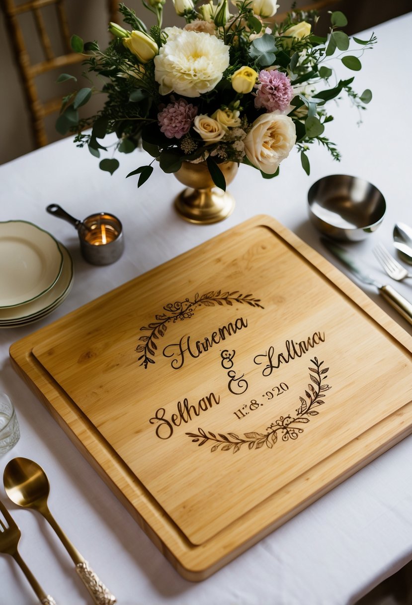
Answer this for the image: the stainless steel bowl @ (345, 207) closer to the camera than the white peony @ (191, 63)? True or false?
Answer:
False
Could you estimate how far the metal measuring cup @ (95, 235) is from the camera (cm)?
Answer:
130 centimeters
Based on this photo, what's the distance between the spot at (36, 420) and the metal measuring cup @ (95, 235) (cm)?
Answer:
31 centimeters
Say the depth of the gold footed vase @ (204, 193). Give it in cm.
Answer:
134 centimeters
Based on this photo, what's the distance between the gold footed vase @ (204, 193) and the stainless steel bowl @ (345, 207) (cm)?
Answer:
23 centimeters
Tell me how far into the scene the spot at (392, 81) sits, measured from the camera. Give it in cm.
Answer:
157 centimeters
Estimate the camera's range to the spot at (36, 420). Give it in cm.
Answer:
116 centimeters
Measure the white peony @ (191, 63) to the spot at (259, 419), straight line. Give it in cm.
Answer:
47 centimeters
